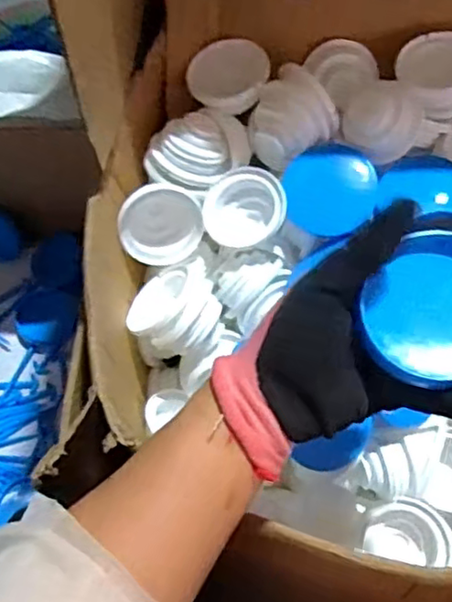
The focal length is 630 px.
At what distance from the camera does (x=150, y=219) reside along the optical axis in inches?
21.88

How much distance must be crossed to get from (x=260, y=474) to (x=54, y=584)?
0.362ft

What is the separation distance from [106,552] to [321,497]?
10.55 inches

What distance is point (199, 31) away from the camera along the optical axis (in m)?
0.59

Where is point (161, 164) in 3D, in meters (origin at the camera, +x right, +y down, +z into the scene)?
(-0.057, -0.120, 0.568)

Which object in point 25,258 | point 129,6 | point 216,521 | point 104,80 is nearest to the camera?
point 216,521

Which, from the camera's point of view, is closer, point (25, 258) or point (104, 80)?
point (104, 80)

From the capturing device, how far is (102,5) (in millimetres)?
475

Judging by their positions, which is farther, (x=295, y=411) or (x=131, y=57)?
(x=131, y=57)

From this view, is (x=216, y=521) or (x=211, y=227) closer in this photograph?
(x=216, y=521)

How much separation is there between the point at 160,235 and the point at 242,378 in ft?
0.90

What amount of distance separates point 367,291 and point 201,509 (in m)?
0.14

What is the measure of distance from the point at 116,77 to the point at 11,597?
1.296 ft

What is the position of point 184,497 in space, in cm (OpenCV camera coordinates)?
(-2.1, 9.7, 30.5)

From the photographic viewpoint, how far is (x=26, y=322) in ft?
2.73

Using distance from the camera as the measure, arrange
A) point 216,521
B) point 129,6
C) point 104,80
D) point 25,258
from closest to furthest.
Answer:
1. point 216,521
2. point 104,80
3. point 129,6
4. point 25,258

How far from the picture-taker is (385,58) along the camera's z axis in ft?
1.98

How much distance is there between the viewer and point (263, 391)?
31.2 cm

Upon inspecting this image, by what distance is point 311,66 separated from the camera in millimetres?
592

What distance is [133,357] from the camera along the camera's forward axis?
1.832 ft

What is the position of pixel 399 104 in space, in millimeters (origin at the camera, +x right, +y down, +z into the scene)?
(146, -164, 538)

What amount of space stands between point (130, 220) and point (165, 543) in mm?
313

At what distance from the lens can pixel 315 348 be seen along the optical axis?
1.030 feet
